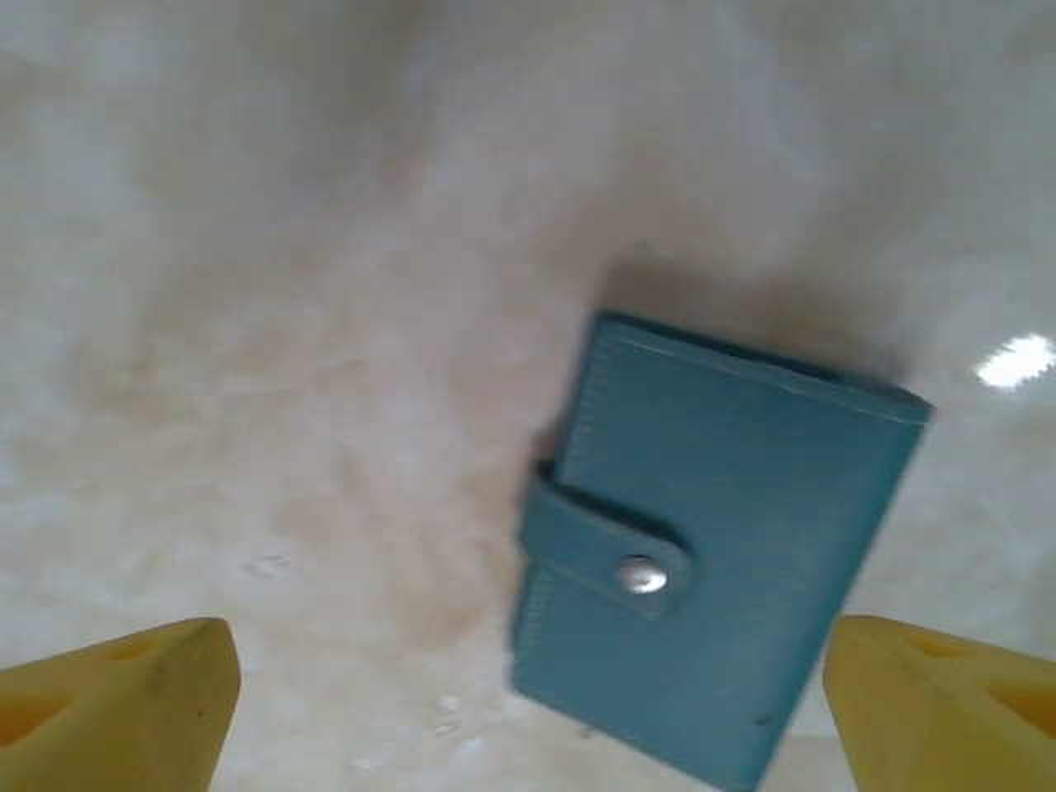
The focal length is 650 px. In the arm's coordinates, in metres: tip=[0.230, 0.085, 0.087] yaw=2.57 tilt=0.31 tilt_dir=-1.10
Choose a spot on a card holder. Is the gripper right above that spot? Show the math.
Card holder: at (710, 594)
Where the gripper would land: (599, 483)
Offset right in the image ~ 0.027 m
Offset up in the image ~ -0.025 m
Image right, in the arm's axes = (cos(yaw), sin(yaw)) = (cos(2.57), sin(2.57)) = (-0.841, 0.541)
Image up, in the arm's axes = (-sin(yaw), cos(yaw)) = (-0.541, -0.841)
Move = offset right * image right + offset up * image up = 0.027 * (-0.841, 0.541) + (-0.025) * (-0.541, -0.841) = (-0.009, 0.036) m
Goal = tip + move = (0.230, 0.085) + (-0.009, 0.036) = (0.221, 0.121) m
Distance to move = sqrt((-0.009)**2 + 0.036**2) = 0.037 m
Lined up (within 0.02 m)? 0.037 >= 0.02, so no
